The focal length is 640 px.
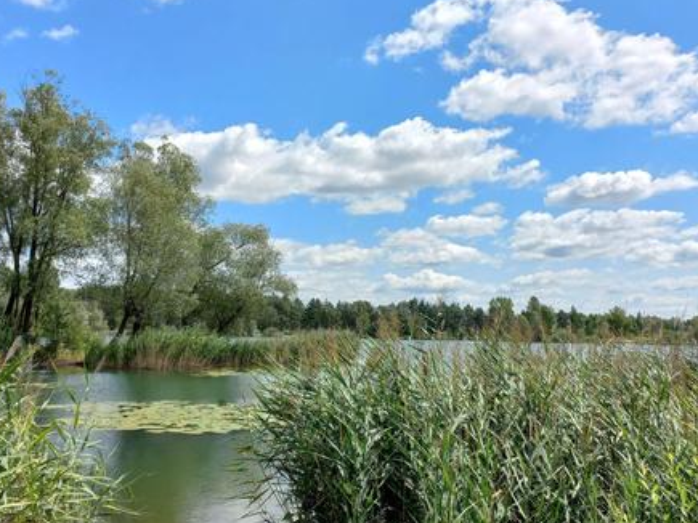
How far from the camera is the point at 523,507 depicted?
5.05 m

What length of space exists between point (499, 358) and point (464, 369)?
0.35 meters

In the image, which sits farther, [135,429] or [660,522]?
[135,429]

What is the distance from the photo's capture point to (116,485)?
6292 mm

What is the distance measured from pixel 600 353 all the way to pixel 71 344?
96.7 feet

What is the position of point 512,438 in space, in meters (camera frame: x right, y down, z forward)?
(1.41, 1.53, 5.39)

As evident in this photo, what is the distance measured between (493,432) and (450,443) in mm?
534

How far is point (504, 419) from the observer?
558cm

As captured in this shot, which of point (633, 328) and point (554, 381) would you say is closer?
point (554, 381)

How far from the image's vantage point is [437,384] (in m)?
5.65

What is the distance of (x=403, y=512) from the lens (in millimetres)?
5135

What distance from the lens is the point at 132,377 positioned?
2665cm

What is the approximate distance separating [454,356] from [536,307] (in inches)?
77.6

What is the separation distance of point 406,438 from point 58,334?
2944 cm

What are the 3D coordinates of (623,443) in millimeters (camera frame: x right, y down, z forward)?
(2300, 1528, 5244)

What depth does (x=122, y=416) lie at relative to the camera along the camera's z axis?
16.3 m

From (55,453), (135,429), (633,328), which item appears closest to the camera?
(55,453)

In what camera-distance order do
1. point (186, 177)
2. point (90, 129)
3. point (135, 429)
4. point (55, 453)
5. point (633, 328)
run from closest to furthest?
1. point (55, 453)
2. point (633, 328)
3. point (135, 429)
4. point (90, 129)
5. point (186, 177)

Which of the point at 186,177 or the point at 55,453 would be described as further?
the point at 186,177

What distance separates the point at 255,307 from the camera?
47779 millimetres

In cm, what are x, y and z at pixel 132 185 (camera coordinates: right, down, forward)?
(-1242, -429, 3764)

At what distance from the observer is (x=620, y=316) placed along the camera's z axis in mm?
8177

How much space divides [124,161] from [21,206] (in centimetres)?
778
